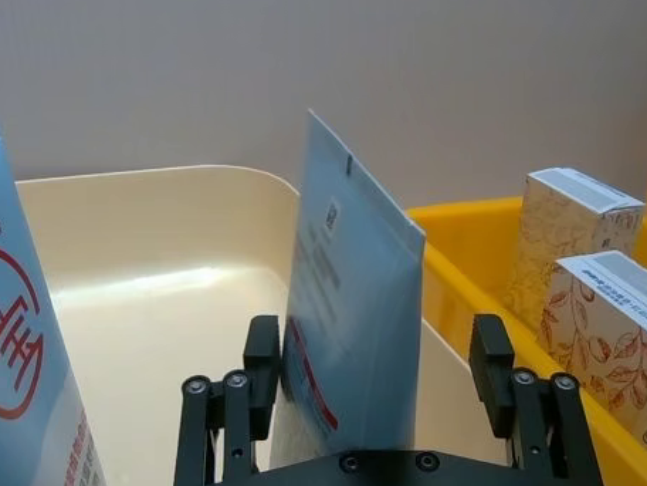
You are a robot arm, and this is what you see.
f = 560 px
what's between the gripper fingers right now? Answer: a pale-blue flat-topped package
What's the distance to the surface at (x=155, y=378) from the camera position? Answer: 31.2 cm
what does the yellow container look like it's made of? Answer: plastic
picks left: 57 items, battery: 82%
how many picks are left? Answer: There are 57 items left to pick.
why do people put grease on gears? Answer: Grease cuts friction and wear between the teeth.
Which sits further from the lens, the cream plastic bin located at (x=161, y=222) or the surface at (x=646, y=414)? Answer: the cream plastic bin located at (x=161, y=222)
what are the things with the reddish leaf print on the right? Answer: small cardboard boxes
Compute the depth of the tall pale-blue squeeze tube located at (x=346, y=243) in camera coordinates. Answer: 14.2 cm
